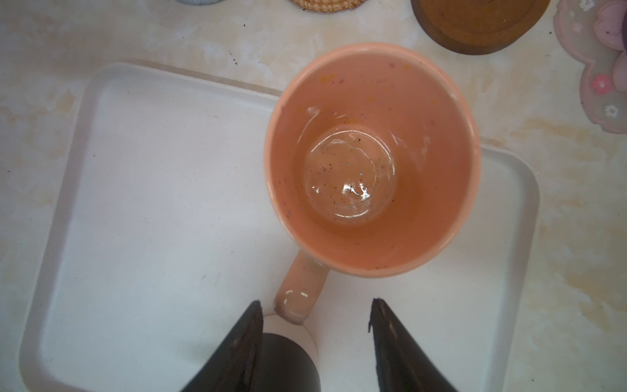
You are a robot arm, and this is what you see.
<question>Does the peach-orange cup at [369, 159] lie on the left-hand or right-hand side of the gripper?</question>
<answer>right</answer>
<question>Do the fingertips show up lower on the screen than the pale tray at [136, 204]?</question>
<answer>yes</answer>
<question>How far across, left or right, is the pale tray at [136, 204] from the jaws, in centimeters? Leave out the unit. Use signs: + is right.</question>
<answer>-15.7</answer>
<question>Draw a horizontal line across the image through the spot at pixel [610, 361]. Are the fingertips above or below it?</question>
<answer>above</answer>
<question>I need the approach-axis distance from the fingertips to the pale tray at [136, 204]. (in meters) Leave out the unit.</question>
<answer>0.102</answer>
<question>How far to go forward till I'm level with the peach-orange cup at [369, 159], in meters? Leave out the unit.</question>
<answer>0.103</answer>
